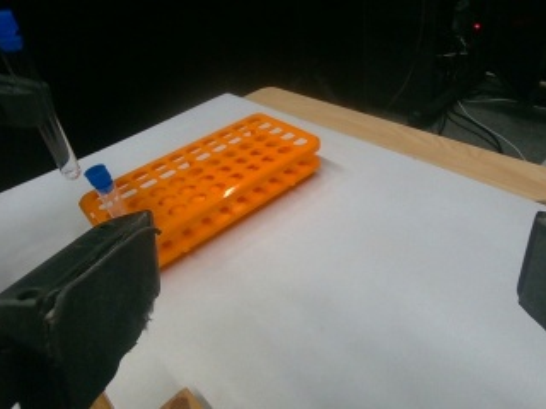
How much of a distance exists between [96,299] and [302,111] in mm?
595

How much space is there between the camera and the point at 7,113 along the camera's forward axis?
0.821 feet

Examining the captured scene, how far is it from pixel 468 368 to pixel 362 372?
71 mm

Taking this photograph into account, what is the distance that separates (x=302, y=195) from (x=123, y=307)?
0.351 metres

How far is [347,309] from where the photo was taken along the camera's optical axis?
0.965 feet

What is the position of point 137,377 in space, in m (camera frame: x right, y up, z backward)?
(-0.100, -0.129, -0.282)

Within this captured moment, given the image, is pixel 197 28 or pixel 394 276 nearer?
pixel 394 276

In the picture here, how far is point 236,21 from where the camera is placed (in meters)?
1.369

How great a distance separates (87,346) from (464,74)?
2118 mm

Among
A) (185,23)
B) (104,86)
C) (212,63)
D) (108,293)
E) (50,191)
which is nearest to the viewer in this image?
(108,293)

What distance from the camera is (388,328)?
10.80 inches

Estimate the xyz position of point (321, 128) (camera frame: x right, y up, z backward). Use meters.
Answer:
(0.071, 0.110, -0.534)

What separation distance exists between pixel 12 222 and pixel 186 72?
89.9cm

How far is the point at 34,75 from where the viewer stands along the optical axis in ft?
0.827

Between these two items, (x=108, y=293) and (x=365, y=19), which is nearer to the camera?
(x=108, y=293)

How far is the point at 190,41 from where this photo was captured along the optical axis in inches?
48.56

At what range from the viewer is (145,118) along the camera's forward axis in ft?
3.826

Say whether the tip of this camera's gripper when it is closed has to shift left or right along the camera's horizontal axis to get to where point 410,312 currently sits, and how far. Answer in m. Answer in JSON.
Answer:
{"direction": "right", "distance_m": 0.090}

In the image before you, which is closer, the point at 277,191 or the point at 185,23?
the point at 277,191

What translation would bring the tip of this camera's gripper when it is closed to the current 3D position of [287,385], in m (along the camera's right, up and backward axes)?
(-0.007, -0.119, -0.144)

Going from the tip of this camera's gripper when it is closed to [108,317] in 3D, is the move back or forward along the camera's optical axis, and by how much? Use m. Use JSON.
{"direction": "back", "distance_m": 0.040}

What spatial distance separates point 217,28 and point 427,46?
0.832m

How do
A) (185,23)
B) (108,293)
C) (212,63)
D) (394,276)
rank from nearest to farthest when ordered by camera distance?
(108,293) < (394,276) < (185,23) < (212,63)

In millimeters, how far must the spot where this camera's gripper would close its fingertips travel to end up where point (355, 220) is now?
269

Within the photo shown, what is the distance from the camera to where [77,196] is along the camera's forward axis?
497mm

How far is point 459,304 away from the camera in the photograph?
0.279 meters

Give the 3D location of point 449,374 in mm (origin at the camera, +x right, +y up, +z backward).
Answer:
(119, -114, -240)
